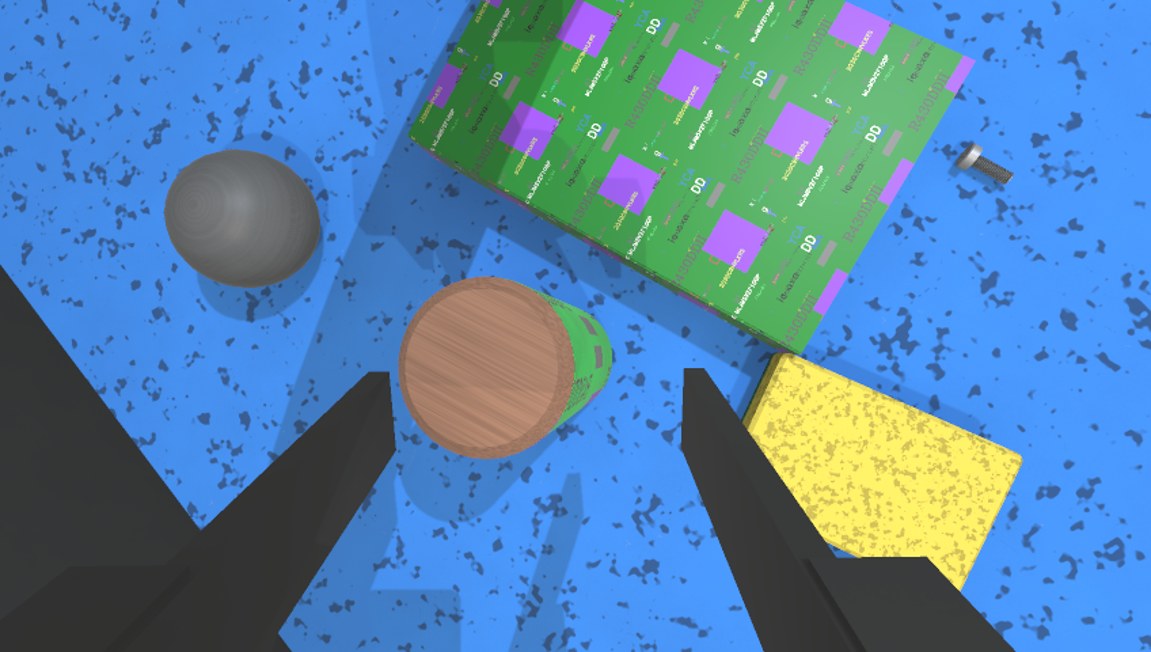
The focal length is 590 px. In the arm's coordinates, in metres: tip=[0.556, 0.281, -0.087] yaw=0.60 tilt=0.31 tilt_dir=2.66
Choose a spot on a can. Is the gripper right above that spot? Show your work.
Can: at (498, 366)
Spot straight below the gripper: (539, 407)
Gap right in the picture ≈ -0.012 m
Gap up in the picture ≈ 0.012 m
Picture right, in the arm's axes = (cos(yaw), sin(yaw)) = (cos(0.60), sin(0.60)) = (0.825, 0.565)
Picture up, in the arm's axes = (-sin(yaw), cos(yaw)) = (-0.565, 0.825)
Move = gap right × picture right + gap up × picture up = -0.012 × (0.825, 0.565) + 0.012 × (-0.565, 0.825) = (-0.017, 0.003) m
Target = tip + move = (0.556, 0.281) + (-0.017, 0.003) = (0.539, 0.284) m
Length of the move = √((-0.017)² + 0.003²) = 0.017 m
Lined up (within 0.02 m)? 0.017 < 0.02, so yes
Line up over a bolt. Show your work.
Bolt: at (983, 165)
Spot straight below the gripper: (539, 407)
Gap right in the picture ≈ 0.177 m
Gap up in the picture ≈ 0.097 m
Picture right, in the arm's axes = (cos(yaw), sin(yaw)) = (cos(0.60), sin(0.60)) = (0.825, 0.565)
Picture up, in the arm's axes = (-sin(yaw), cos(yaw)) = (-0.565, 0.825)
Move = gap right × picture right + gap up × picture up = 0.177 × (0.825, 0.565) + 0.097 × (-0.565, 0.825) = (0.091, 0.180) m
Target = tip + move = (0.556, 0.281) + (0.091, 0.180) = (0.647, 0.461) m
Length of the move = √(0.091² + 0.180²) = 0.202 m
Lined up already (within 0.02 m)? 0.202 ≥ 0.02, so no
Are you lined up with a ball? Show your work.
Ball: at (242, 219)
Spot straight below the gripper: (539, 407)
Gap right in the picture ≈ -0.151 m
Gap up in the picture ≈ 0.074 m
Picture right, in the arm's axes = (cos(yaw), sin(yaw)) = (cos(0.60), sin(0.60)) = (0.825, 0.565)
Picture up, in the arm's axes = (-sin(yaw), cos(yaw)) = (-0.565, 0.825)
Move = gap right × picture right + gap up × picture up = -0.151 × (0.825, 0.565) + 0.074 × (-0.565, 0.825) = (-0.166, -0.024) m
Target = tip + move = (0.556, 0.281) + (-0.166, -0.024) = (0.390, 0.257) m
Length of the move = √((-0.166)² + (-0.024)²) = 0.168 m
Lined up (within 0.02 m)? 0.168 ≥ 0.02, so no
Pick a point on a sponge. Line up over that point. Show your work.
Sponge: at (878, 467)
Spot straight below the gripper: (539, 407)
Gap right in the picture ≈ 0.123 m
Gap up in the picture ≈ -0.034 m
Picture right, in the arm's axes = (cos(yaw), sin(yaw)) = (cos(0.60), sin(0.60)) = (0.825, 0.565)
Picture up, in the arm's axes = (-sin(yaw), cos(yaw)) = (-0.565, 0.825)
Move = gap right × picture right + gap up × picture up = 0.123 × (0.825, 0.565) + (-0.034) × (-0.565, 0.825) = (0.121, 0.041) m
Target = tip + move = (0.556, 0.281) + (0.121, 0.041) = (0.677, 0.322) m
Length of the move = √(0.121² + 0.041²) = 0.128 m
Lined up already (within 0.02 m)? 0.128 ≥ 0.02, so no
